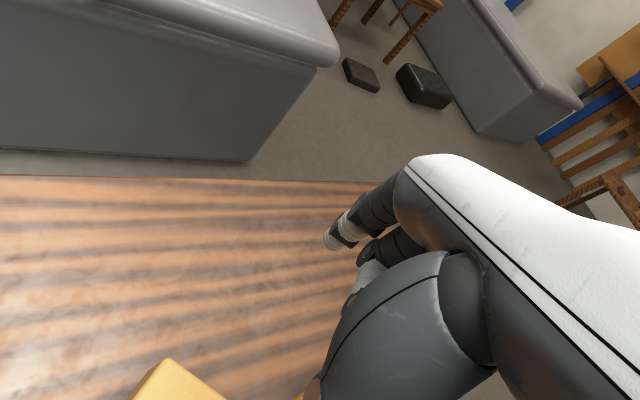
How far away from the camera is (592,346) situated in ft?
0.21

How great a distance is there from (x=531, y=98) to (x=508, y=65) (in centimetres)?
45.6

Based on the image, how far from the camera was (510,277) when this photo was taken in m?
0.08

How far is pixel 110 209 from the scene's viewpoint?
65.2cm

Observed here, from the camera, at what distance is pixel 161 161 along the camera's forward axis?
1.66 metres

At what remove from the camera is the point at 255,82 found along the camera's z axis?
1409mm

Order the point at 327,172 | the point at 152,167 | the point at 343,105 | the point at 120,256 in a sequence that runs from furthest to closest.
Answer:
the point at 343,105
the point at 327,172
the point at 152,167
the point at 120,256

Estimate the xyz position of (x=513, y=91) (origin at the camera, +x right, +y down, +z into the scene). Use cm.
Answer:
(217.8, -122.1, 396.2)

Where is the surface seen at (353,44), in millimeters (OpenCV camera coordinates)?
(345, -1604, 3631)

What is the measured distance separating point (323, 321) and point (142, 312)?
0.38 m

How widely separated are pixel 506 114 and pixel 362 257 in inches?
178.50

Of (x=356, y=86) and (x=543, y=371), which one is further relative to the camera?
(x=356, y=86)

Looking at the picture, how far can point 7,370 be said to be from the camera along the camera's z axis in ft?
1.54

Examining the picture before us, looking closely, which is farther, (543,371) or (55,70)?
(55,70)

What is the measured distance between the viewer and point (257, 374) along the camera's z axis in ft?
2.14

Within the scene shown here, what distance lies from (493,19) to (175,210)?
460.8 centimetres

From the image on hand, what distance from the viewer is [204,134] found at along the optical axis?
62.40 inches

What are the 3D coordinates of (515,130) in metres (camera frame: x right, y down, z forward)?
(2.583, -0.918, 4.652)

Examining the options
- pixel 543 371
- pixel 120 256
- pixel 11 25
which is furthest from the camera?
pixel 11 25

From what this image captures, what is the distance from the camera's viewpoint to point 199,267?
2.272 feet

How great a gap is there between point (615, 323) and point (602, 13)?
24.969 ft

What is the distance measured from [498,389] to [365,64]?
2.96 m

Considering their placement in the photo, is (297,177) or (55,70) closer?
(55,70)
